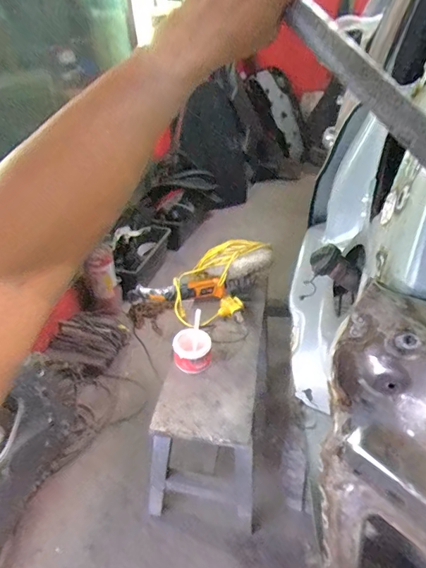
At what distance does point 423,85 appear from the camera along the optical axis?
0.581 meters

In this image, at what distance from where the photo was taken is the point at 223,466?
130.9cm

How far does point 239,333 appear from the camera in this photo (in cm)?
127.9

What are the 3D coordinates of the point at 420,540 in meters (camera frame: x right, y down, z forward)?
(0.239, 0.296, 0.469)

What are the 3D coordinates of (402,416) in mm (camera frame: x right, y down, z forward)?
(231, 161, 494)

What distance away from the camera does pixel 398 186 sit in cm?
53.4

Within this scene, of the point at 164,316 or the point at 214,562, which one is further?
the point at 164,316

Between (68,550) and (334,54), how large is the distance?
1569 mm

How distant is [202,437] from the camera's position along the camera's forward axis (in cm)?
97.2

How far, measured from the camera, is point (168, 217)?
2684 millimetres

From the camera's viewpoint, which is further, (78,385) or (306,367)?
(78,385)

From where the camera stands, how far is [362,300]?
0.487 metres

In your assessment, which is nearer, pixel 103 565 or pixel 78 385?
pixel 103 565

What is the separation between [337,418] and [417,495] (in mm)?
115

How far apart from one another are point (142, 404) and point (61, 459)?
38.2 cm

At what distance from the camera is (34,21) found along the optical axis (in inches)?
14.07

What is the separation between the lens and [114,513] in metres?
1.430

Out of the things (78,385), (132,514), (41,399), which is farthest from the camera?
(78,385)

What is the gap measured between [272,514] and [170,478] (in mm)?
348

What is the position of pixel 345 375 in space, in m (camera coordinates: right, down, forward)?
(0.174, 0.121, 0.531)

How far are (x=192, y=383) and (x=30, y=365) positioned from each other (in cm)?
75.0

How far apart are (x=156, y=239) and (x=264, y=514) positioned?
1725 millimetres

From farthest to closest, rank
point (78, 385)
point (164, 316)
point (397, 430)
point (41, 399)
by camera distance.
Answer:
1. point (164, 316)
2. point (78, 385)
3. point (41, 399)
4. point (397, 430)
